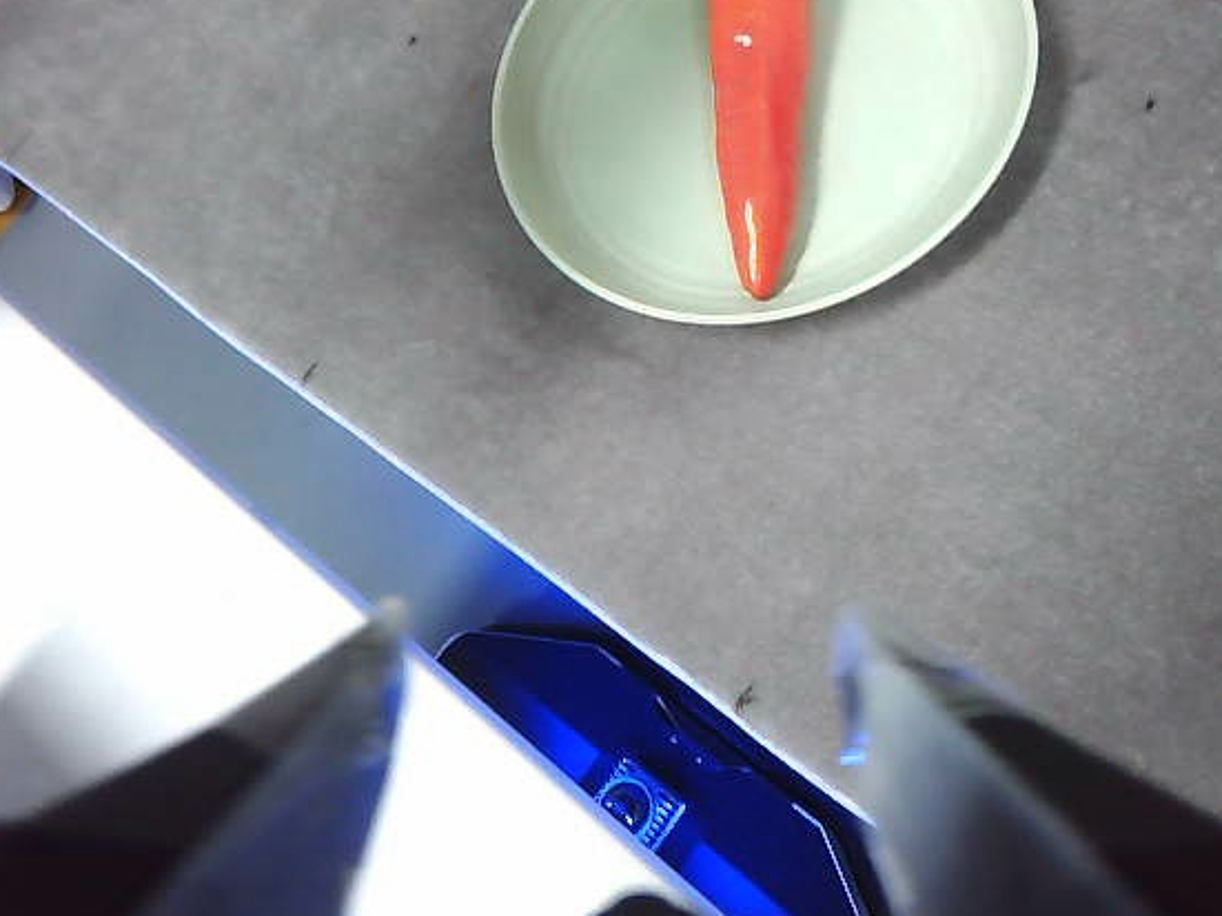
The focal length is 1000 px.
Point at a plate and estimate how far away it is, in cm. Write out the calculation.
Location: (899, 114)
Opposite edges: (493, 119), (1025, 119)
Apparent size = 1025 − 493 = 532 px
True size ≈ 19.3 cm
Depth = focal length × true size ÷ apparent size = 1000 × 19.3 ÷ 532 = 36.3 cm
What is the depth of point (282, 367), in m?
0.41
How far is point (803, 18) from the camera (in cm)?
36.4
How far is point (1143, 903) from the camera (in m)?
0.07
